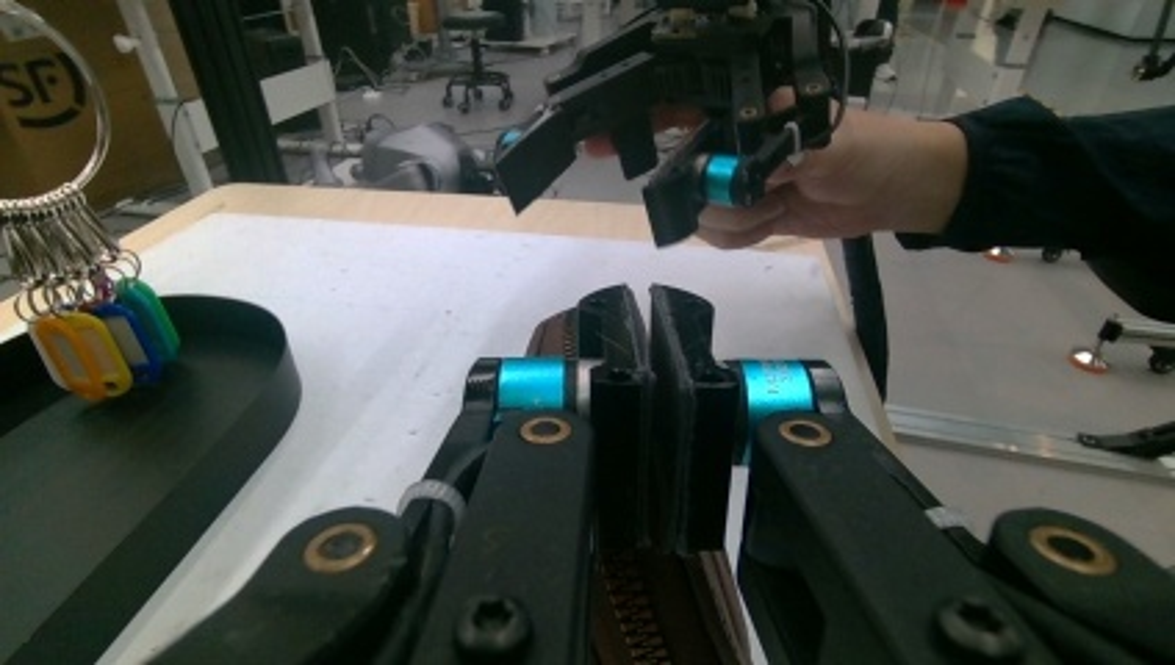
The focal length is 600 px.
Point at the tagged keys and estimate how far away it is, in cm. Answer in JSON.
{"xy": [98, 339], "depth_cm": 27.9}
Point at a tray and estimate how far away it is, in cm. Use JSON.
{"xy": [209, 417], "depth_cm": 29.8}
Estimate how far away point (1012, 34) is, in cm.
230.1
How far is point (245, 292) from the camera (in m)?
0.401
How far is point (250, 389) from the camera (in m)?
0.314
